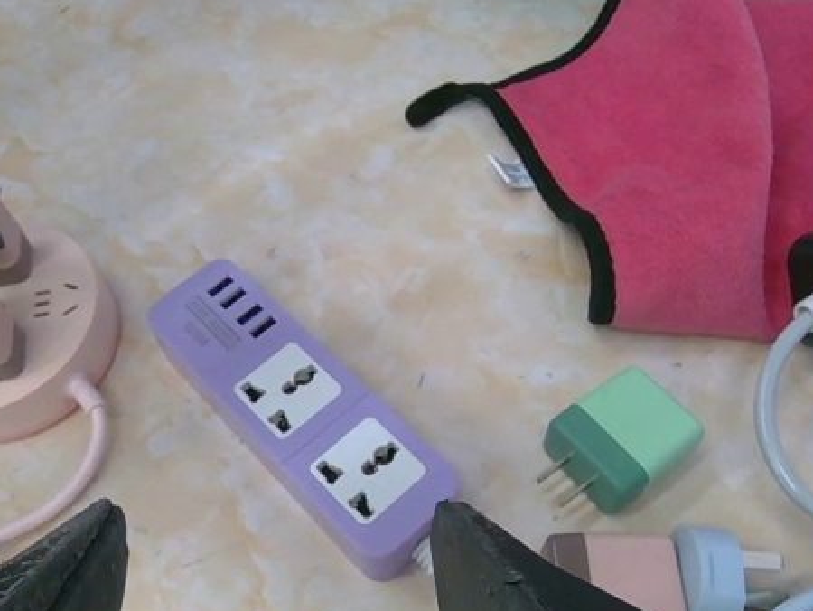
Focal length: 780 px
**Suppose the round socket gets bumped rightward in the photo. Does that move it toward the centre?**
yes

**Could the gripper sweep through the whole right half of the photo and hit the round socket?**
no

